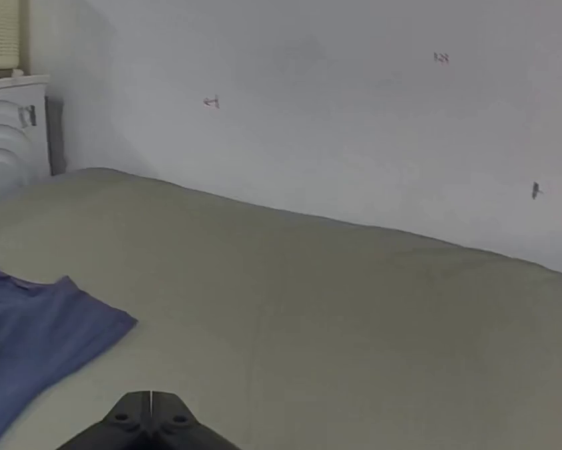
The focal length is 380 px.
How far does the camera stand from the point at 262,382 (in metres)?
0.434

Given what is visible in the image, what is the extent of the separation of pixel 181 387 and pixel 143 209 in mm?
590

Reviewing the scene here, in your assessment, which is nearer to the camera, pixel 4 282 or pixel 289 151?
pixel 4 282

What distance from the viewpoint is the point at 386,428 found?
39.6 centimetres

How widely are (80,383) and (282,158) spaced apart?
2.838ft

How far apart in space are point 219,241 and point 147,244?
0.150 meters

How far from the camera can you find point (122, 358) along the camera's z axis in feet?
1.386

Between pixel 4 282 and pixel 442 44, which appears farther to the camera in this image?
pixel 442 44

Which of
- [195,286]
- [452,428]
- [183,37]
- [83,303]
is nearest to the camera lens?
[452,428]

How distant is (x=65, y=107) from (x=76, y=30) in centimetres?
30.8

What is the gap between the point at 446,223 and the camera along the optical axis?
1041mm

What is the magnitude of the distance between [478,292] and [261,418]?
566mm

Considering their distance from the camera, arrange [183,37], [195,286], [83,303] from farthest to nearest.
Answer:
1. [183,37]
2. [195,286]
3. [83,303]

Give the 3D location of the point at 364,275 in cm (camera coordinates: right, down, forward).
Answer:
(16.4, 9.5, 73.7)

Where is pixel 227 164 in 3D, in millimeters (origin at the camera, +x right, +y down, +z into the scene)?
(-159, -186, 1158)

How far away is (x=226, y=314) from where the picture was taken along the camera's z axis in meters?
0.553

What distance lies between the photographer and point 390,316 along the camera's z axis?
0.613 m

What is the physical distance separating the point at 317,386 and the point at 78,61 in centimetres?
133.1

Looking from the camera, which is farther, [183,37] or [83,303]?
[183,37]

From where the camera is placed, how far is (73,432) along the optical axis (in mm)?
305

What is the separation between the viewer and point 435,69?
3.063ft

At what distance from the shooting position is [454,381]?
0.482 meters

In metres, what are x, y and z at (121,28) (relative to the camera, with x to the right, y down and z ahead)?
(-0.494, -0.678, 1.094)
